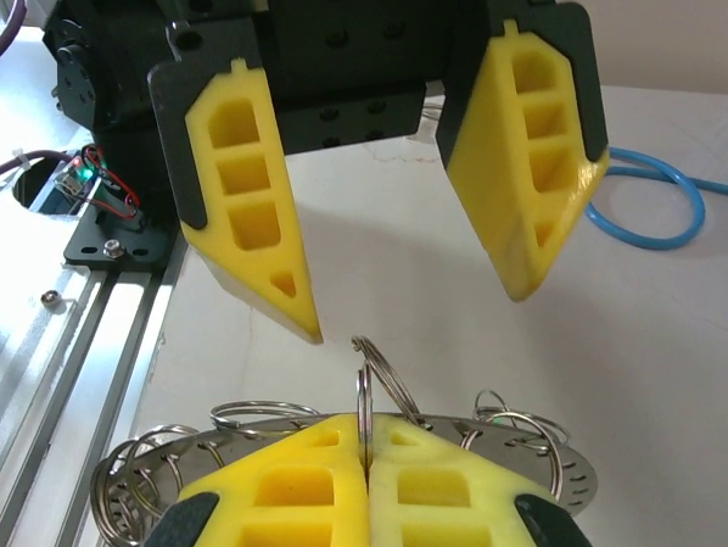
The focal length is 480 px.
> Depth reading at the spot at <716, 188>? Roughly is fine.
47 cm
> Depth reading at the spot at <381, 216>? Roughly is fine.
40 cm
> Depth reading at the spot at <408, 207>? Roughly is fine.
41 cm
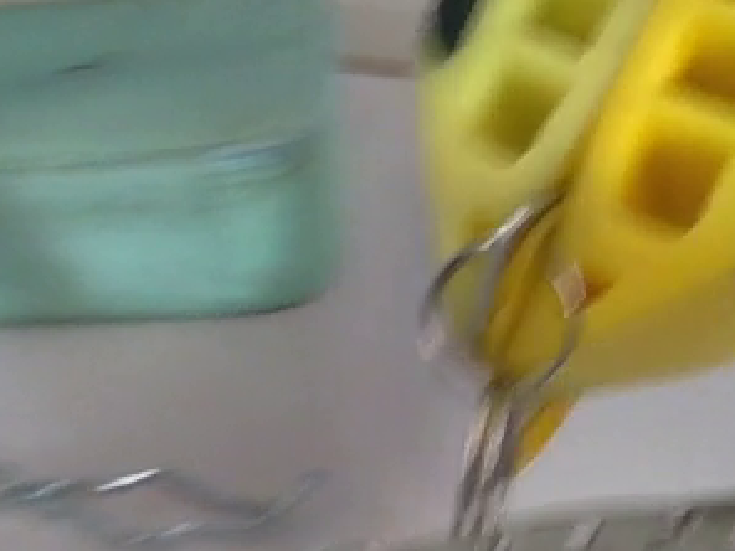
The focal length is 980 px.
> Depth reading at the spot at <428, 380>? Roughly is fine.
43 cm
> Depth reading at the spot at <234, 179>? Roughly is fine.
45 cm
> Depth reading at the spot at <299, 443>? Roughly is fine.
40 cm
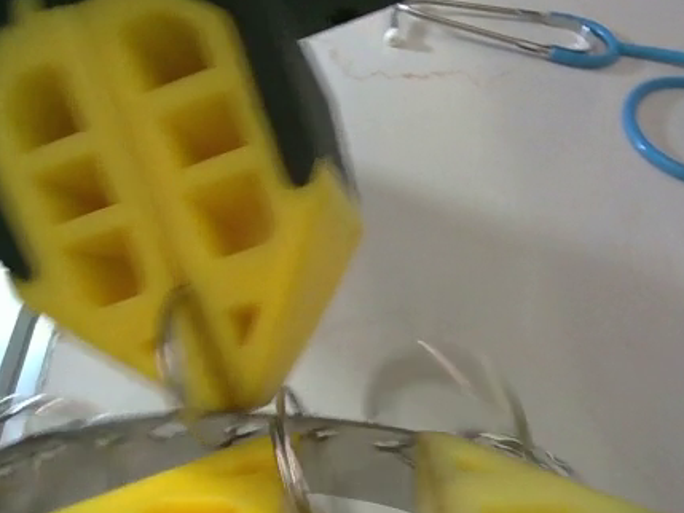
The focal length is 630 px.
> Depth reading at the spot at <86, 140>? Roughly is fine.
9 cm
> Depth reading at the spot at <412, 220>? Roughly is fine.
36 cm
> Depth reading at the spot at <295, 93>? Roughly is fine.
8 cm
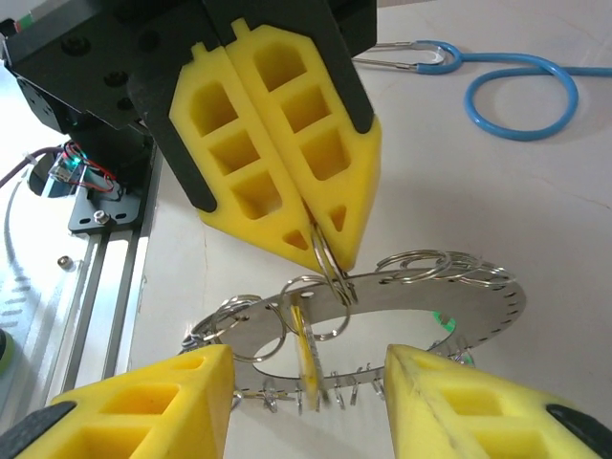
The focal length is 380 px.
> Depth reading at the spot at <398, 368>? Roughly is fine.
8 cm
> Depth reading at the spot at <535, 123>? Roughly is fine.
39 cm
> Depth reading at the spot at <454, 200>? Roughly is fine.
34 cm
